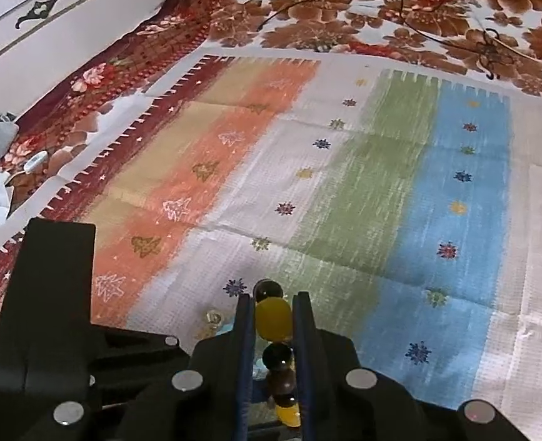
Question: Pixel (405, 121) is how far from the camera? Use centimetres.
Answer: It's roughly 52.8 cm from the lens.

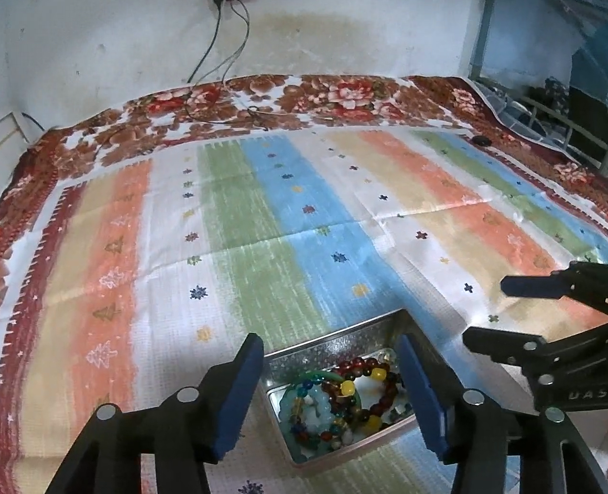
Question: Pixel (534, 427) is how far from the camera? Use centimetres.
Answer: It's roughly 5.1 cm from the lens.

